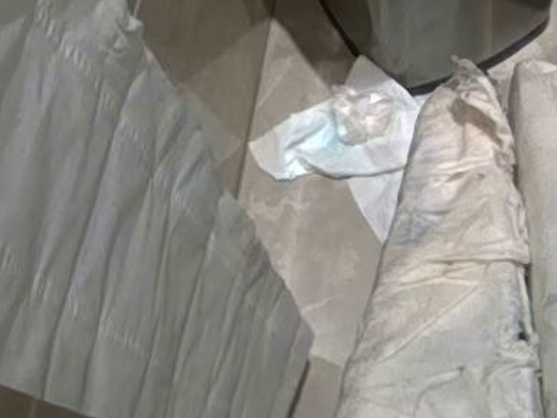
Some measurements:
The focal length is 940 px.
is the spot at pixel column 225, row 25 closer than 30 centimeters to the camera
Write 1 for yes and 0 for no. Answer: 0
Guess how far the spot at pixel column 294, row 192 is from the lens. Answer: 80.5 centimeters
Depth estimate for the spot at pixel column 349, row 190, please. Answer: 79.7 centimeters
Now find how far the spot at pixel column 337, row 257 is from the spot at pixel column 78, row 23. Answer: 55.9 centimeters
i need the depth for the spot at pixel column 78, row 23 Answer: 23.6 centimeters
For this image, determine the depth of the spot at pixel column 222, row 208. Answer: 37.9 centimeters
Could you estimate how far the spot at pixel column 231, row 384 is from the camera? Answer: 46.8 centimeters
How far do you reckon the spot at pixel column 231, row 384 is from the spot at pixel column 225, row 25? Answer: 34.3 centimeters
